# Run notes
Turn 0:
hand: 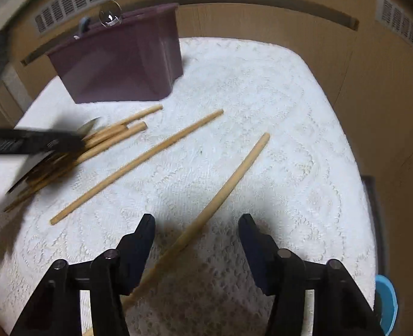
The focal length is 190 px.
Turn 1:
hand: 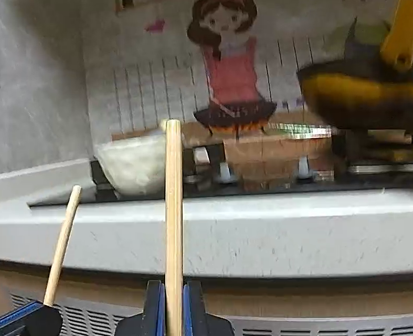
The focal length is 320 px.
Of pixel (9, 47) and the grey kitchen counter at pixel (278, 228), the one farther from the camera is pixel (9, 47).
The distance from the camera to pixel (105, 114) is ninety-six centimetres.
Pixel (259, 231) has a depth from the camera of twenty-five centimetres.
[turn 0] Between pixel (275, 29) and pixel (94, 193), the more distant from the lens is pixel (275, 29).
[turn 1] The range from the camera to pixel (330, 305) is twenty-six centimetres.
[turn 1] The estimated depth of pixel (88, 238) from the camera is thirty centimetres.
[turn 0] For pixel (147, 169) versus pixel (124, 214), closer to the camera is pixel (124, 214).
